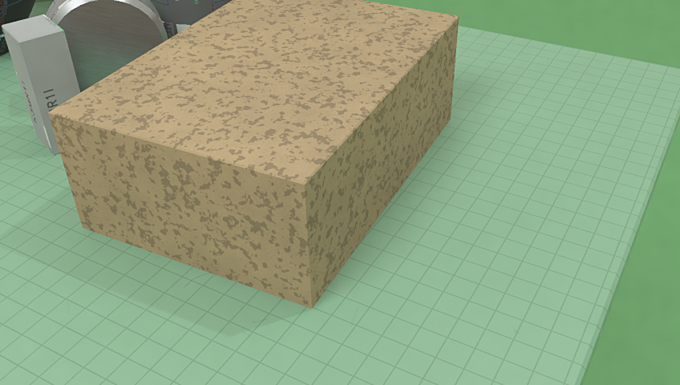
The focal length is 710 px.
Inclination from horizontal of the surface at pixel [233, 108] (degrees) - 0 deg
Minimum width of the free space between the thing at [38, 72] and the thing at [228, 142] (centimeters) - 6.1 centimeters
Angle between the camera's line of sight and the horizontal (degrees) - 36 deg
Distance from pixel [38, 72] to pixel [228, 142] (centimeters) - 17.7 centimeters
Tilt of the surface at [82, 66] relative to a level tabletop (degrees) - 90 deg
